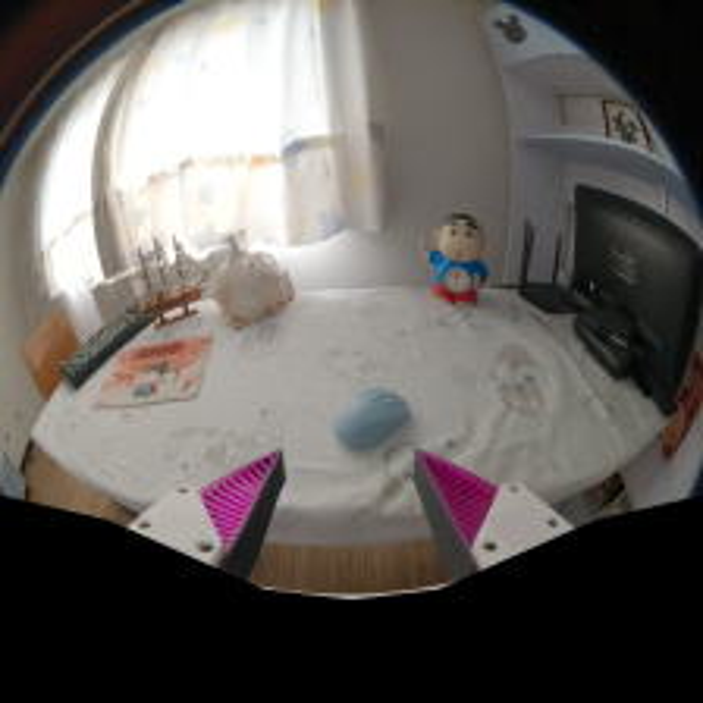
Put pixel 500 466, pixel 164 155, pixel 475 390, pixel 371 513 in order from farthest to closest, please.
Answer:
pixel 164 155 → pixel 475 390 → pixel 500 466 → pixel 371 513

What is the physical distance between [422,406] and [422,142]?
808 millimetres

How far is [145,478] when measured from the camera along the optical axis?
24.6 cm

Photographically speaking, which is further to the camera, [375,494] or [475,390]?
[475,390]

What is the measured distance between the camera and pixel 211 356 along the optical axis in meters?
0.474

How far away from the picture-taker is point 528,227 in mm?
567

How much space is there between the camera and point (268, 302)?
0.590 meters

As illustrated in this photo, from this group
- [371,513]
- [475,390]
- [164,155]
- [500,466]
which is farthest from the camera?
[164,155]

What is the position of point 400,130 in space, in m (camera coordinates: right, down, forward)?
(0.152, -0.694, 0.644)

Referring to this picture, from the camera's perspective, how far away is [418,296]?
666mm

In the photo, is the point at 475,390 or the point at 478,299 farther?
the point at 478,299

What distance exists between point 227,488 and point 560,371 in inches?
21.00

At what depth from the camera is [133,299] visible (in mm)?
846

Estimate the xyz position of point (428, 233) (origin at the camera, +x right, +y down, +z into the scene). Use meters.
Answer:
(0.257, -0.391, 0.841)

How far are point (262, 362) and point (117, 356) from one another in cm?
39.6

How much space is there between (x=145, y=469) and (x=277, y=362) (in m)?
0.283

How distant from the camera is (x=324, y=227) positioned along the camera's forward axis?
73.5cm

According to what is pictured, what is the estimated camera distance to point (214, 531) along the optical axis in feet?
0.224

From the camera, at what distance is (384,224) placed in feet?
2.497

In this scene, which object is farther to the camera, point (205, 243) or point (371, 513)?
point (205, 243)

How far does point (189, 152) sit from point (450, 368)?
3.172 ft

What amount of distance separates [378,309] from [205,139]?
0.800 metres

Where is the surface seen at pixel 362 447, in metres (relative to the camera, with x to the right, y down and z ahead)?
(0.013, 0.115, 0.311)
